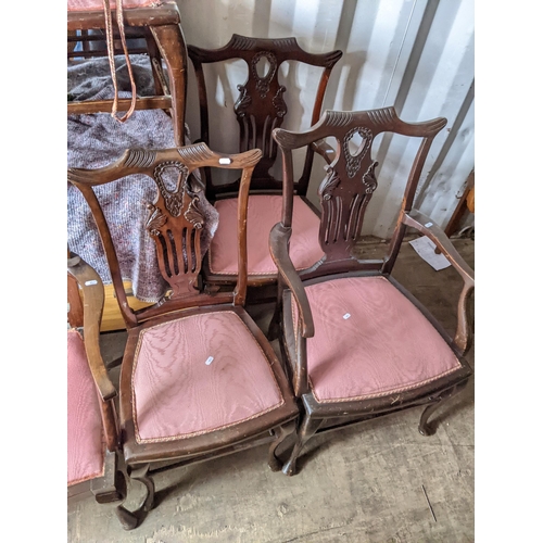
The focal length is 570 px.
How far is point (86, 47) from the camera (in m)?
1.593
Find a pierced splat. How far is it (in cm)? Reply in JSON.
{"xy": [260, 97], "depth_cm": 176.3}
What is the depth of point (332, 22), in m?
1.703
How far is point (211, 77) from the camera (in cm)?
178.5
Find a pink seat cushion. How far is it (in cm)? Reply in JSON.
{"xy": [369, 340], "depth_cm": 152.8}
